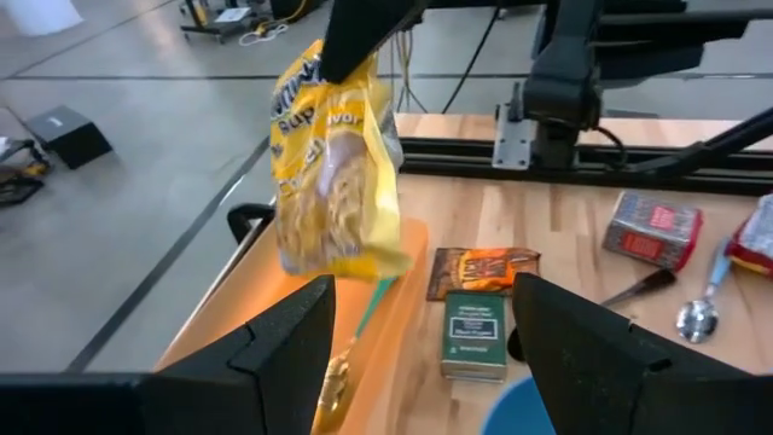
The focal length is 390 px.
If the camera faces along -z, as in OpenGL, which would have the larger z coordinate, the brown sachet at pixel (x=484, y=268) or the yellow Maruchan ramen packet at pixel (x=332, y=169)? the yellow Maruchan ramen packet
Reading the photo row by row from the top, which of the yellow Maruchan ramen packet at pixel (x=332, y=169) or the brown sachet at pixel (x=484, y=268) would you reach first? the yellow Maruchan ramen packet
Scrolling through this picture from its lower end, which of the yellow Maruchan ramen packet at pixel (x=332, y=169) or the brown sachet at pixel (x=484, y=268) do you come across first? the brown sachet
To switch this shot from landscape to portrait, suppose you rotate it a quarter turn to the right, clockwise. Would the brown sachet at pixel (x=484, y=268) then sit above or below the yellow Maruchan ramen packet at pixel (x=332, y=169)? below
If the camera moved only as far as the yellow Maruchan ramen packet at pixel (x=332, y=169) is away, would it still fall short of the brown sachet at pixel (x=484, y=268)? yes
If this photo were flipped top-to-bottom, would the yellow Maruchan ramen packet at pixel (x=332, y=169) appear to the right or left of the brown sachet at pixel (x=484, y=268)? left
